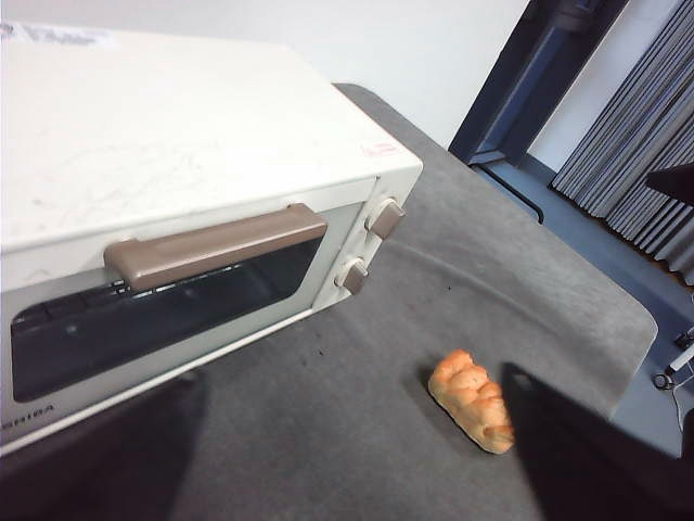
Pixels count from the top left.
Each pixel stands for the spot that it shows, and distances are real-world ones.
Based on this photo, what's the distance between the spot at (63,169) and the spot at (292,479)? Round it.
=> Straight line: 28 centimeters.
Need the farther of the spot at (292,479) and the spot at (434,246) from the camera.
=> The spot at (434,246) is further.
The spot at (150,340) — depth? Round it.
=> Somewhere near 34 centimeters.
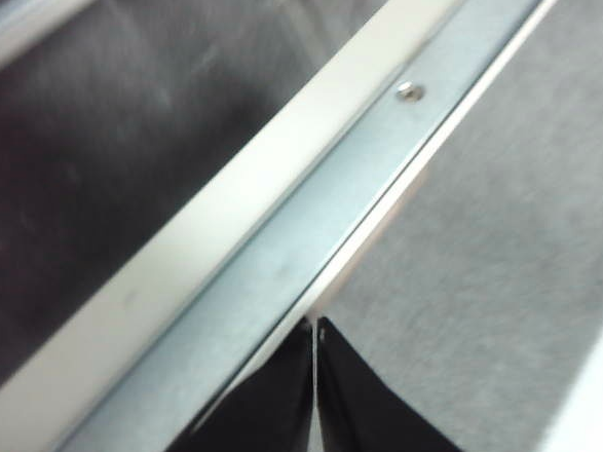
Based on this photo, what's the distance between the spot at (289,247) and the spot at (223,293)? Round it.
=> Straight line: 2 centimeters.
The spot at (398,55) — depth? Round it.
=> Somewhere near 13 centimeters.
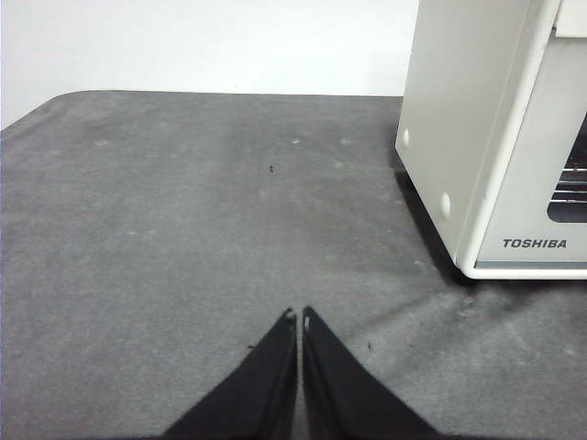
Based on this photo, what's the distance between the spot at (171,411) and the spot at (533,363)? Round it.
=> Straight line: 21 centimeters.
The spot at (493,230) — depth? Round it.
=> Somewhere near 26 centimeters.
